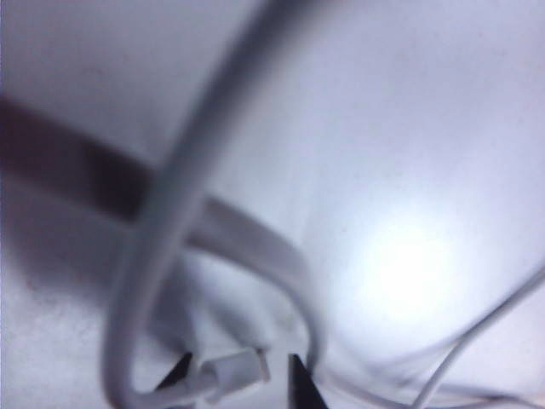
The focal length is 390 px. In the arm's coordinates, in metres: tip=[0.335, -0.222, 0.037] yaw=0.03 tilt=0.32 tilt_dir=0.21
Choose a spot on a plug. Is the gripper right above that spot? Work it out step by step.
Plug: pixel (234, 371)
Spot straight below the gripper: (233, 330)
Error right in the image ≈ 0.000 m
Error up in the image ≈ -0.010 m
Image right, in the arm's axes = (cos(yaw), sin(yaw)) = (cos(0.03), sin(0.03)) = (1.000, 0.030)
Image up, in the arm's axes = (-sin(yaw), cos(yaw)) = (-0.030, 1.000)
Move = error right · image right + error up · image up = 0.000 · (1.000, 0.030) + (-0.010) · (-0.030, 1.000) = (0.000, -0.010) m
New position = tip + move = (0.335, -0.222) + (0.000, -0.010) = (0.335, -0.232) m
Distance to move = √(0.000² + (-0.010)²) = 0.010 m
Lined up (within 0.02 m)? 0.010 < 0.02, so yes
